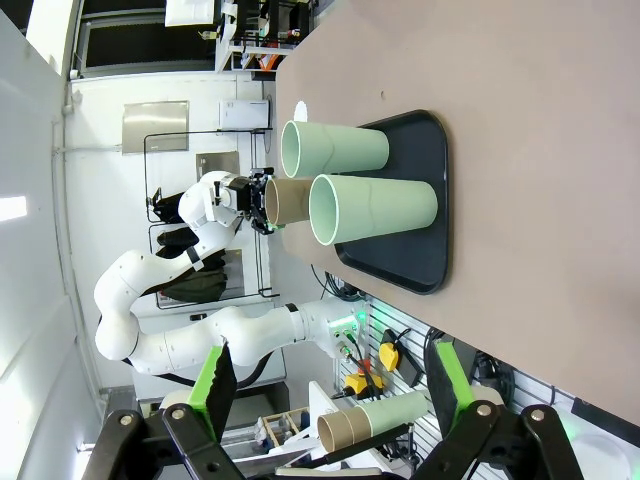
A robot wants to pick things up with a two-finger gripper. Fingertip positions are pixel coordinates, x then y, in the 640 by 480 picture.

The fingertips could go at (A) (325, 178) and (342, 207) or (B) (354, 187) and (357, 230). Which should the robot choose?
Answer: A

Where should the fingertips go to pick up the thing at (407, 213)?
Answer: [[347, 169], [359, 242]]

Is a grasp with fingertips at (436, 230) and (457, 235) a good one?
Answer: No

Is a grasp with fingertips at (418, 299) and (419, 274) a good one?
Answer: Yes

